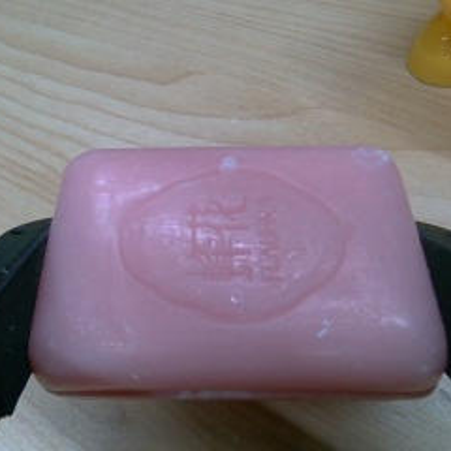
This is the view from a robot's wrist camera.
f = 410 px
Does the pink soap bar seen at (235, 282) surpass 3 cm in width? yep
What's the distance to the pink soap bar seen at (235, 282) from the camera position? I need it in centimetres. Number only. 7.3
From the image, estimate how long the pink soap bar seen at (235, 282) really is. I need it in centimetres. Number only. 7.2
